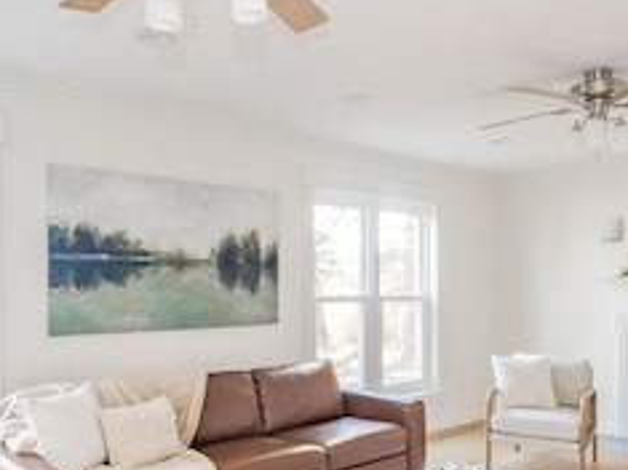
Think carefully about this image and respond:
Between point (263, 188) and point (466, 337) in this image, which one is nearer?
point (263, 188)

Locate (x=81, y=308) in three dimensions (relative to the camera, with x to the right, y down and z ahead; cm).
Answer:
(-132, 45, 357)

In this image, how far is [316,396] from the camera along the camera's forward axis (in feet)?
13.0

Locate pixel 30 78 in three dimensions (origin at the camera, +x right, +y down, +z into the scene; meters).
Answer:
(-1.49, -0.78, 3.52)

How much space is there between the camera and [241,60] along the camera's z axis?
10.8 ft

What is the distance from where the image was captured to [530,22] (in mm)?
2759

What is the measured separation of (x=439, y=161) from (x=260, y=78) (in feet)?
8.35

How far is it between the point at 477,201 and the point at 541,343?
1.51 meters

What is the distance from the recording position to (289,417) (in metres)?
3.78

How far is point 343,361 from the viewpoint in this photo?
16.3 feet

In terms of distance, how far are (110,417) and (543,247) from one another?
4.43m

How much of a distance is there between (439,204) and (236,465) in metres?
3.49

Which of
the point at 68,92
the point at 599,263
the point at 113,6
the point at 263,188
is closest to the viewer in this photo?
the point at 113,6

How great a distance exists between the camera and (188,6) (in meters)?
2.69

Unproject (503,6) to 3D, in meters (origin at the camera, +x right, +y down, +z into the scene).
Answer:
(0.76, -0.88, 2.62)

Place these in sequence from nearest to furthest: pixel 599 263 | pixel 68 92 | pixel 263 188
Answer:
pixel 68 92
pixel 263 188
pixel 599 263

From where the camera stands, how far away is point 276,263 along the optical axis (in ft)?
14.6

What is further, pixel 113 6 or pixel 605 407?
pixel 605 407

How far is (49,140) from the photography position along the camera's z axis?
11.8ft

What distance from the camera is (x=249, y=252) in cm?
431

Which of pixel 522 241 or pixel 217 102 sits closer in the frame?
pixel 217 102

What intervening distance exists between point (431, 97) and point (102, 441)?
8.63ft

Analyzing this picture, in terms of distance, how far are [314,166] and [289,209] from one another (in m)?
0.40
